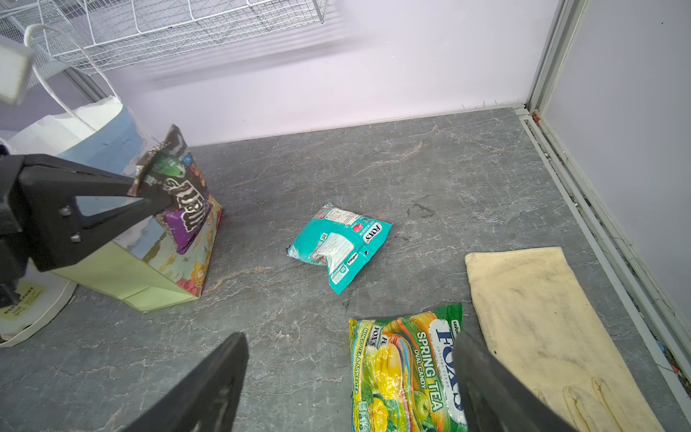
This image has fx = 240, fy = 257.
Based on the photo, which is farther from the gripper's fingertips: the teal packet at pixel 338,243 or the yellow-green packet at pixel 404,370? The teal packet.
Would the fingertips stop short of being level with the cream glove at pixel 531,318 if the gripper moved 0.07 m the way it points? Yes.
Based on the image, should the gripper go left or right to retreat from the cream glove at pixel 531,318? Left.
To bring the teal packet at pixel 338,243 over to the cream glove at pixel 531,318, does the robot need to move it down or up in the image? Down.
